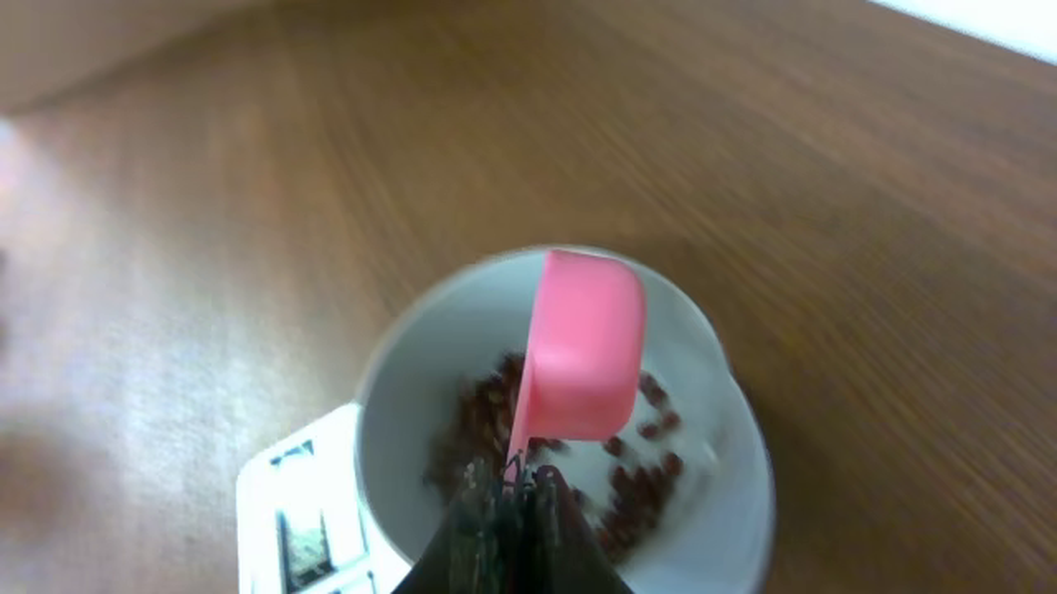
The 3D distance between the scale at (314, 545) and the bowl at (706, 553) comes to 16 centimeters.
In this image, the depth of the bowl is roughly 17 centimeters.
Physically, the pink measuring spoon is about 4 centimeters in length.
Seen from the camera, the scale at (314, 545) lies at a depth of 22 centimeters.
